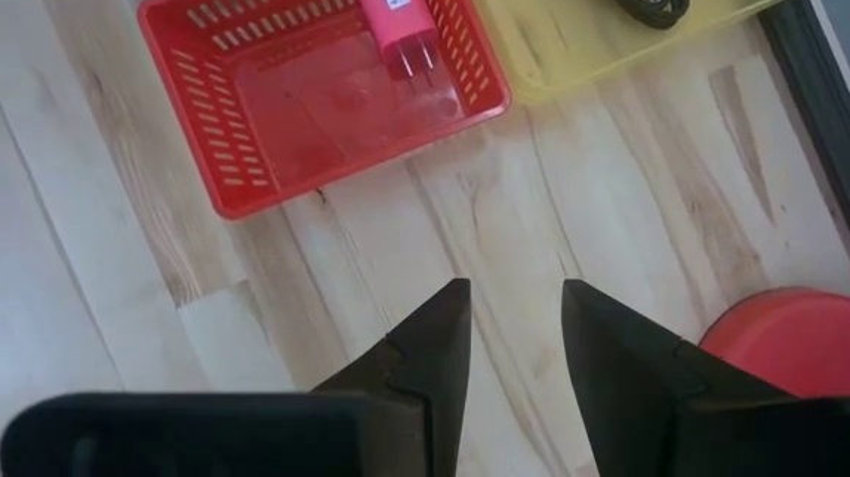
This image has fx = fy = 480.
the pink charger at x=393, y=17 depth along approach from the gripper tips (metres) = 0.198
the pink charger at x=393, y=17 horizontal side vs hand = left
